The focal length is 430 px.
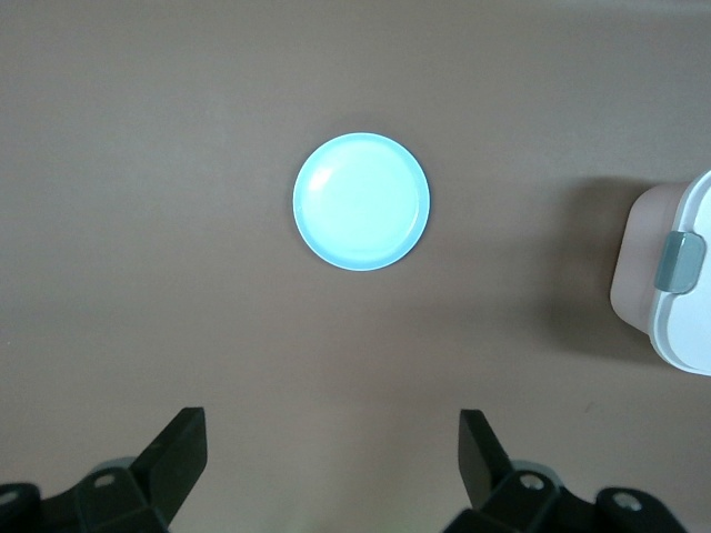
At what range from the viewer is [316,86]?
57.8 cm

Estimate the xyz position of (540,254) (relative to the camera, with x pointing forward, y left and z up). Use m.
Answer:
(0.608, -0.257, 0.023)

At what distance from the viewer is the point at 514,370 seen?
0.638 meters

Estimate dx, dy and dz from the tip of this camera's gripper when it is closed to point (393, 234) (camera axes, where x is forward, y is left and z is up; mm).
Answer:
(437, -59, 113)

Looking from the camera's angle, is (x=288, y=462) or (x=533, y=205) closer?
(x=533, y=205)

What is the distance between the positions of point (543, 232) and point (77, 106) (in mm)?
672

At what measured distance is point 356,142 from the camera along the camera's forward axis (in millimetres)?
579

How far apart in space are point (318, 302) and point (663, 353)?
1.411ft

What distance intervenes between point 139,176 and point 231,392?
13.51 inches

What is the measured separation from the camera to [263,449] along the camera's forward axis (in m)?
0.669

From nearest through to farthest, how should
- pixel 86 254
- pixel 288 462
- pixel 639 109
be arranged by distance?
pixel 639 109 < pixel 86 254 < pixel 288 462

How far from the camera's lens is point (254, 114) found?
1.923ft

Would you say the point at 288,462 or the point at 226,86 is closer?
the point at 226,86

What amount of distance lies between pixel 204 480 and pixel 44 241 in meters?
0.436

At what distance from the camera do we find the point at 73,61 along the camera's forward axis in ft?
1.904

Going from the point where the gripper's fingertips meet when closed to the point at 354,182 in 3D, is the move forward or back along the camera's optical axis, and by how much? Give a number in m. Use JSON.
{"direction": "forward", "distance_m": 0.426}

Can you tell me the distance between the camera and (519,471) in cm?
11.4

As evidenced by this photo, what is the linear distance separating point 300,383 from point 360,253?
0.716ft

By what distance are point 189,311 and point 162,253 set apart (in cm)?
9.2

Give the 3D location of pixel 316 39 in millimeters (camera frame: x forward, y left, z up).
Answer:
(569, 57, 308)

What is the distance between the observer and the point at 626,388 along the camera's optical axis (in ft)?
2.095

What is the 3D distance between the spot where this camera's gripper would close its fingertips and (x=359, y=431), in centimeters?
52.9

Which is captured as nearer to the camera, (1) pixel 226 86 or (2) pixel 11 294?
(1) pixel 226 86

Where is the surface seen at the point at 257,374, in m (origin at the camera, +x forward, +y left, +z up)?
(0.648, 0.153, -0.156)

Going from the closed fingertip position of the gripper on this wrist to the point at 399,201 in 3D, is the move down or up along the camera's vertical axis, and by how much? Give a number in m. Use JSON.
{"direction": "up", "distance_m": 0.158}

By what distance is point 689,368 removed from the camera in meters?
0.477

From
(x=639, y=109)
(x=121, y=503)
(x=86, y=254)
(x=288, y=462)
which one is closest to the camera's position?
(x=121, y=503)
